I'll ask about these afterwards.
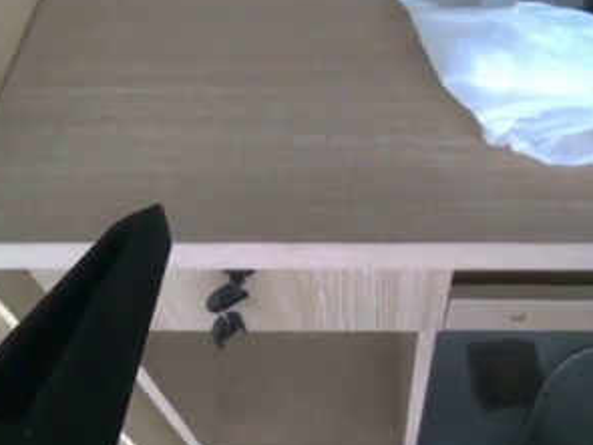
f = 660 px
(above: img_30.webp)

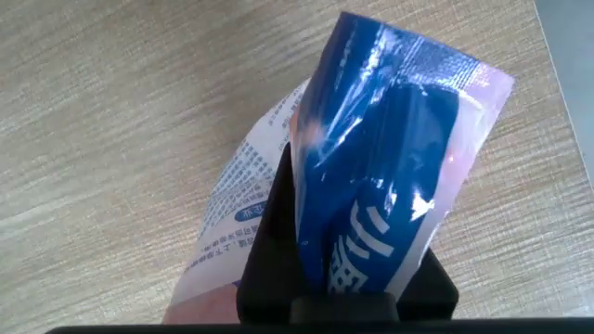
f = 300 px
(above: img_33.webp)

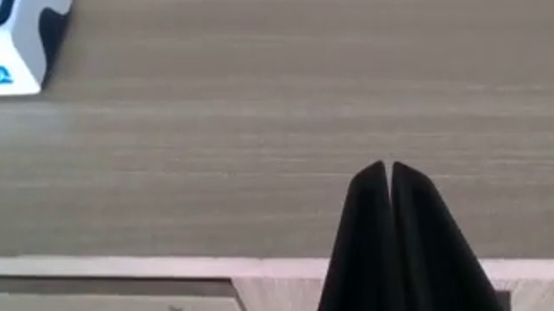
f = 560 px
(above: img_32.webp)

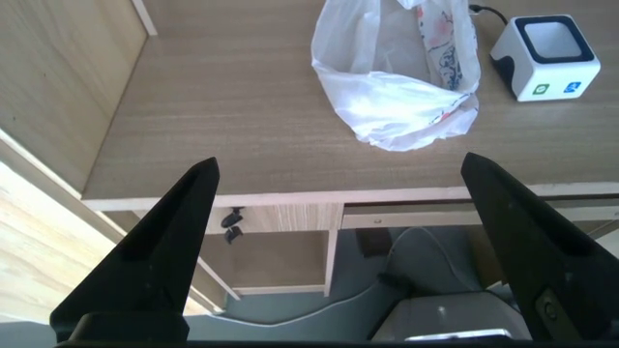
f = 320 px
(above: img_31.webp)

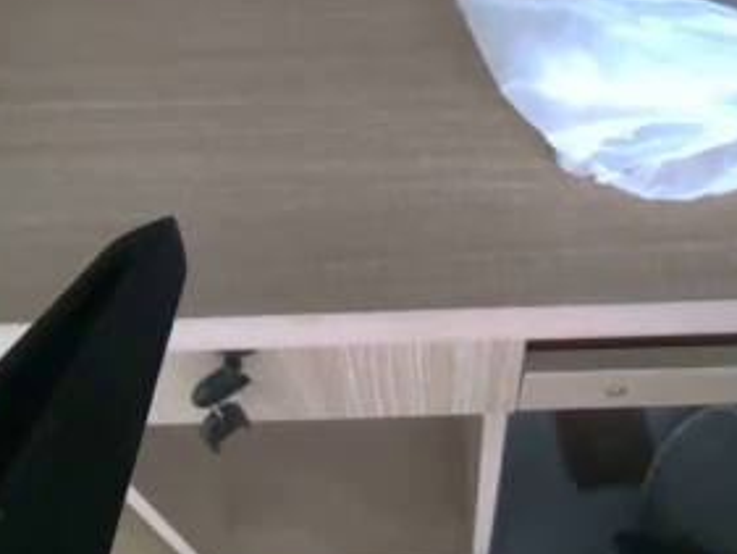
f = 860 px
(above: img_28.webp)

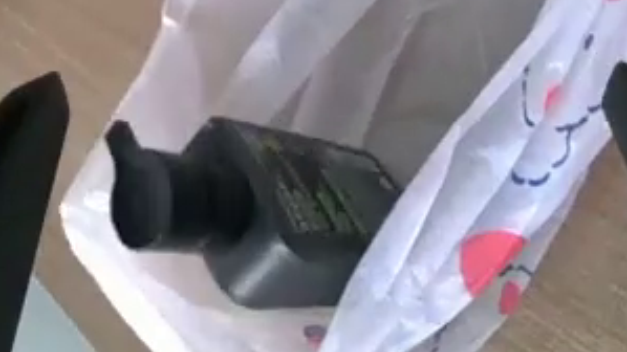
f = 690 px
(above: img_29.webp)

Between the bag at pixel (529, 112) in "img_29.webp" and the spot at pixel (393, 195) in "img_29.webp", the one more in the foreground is the bag at pixel (529, 112) in "img_29.webp".
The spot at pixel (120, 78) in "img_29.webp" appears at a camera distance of 0.433 metres.
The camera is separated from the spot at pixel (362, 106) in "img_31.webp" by 0.382 metres.
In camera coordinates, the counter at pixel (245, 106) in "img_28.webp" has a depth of 0.457 metres.
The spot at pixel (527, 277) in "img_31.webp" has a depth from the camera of 0.089 metres.
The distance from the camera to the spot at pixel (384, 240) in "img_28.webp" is 0.404 metres.
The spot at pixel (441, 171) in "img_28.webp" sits 0.425 metres from the camera.
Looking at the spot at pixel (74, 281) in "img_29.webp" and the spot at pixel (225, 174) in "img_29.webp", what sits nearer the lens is the spot at pixel (225, 174) in "img_29.webp".
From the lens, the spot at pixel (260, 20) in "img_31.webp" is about 0.579 metres away.
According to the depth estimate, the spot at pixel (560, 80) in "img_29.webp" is 0.207 metres from the camera.
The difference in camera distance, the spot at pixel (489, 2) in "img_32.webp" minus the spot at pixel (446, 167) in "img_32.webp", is 0.096 metres.
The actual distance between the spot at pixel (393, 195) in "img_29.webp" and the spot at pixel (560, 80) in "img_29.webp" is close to 0.095 metres.
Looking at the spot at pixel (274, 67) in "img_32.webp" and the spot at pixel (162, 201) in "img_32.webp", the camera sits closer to the spot at pixel (162, 201) in "img_32.webp".
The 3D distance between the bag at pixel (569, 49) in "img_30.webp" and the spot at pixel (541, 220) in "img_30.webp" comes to 0.101 metres.
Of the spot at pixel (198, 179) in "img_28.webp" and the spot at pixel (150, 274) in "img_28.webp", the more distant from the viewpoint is the spot at pixel (198, 179) in "img_28.webp".
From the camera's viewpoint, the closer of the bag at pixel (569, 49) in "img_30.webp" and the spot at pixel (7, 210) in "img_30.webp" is the bag at pixel (569, 49) in "img_30.webp".
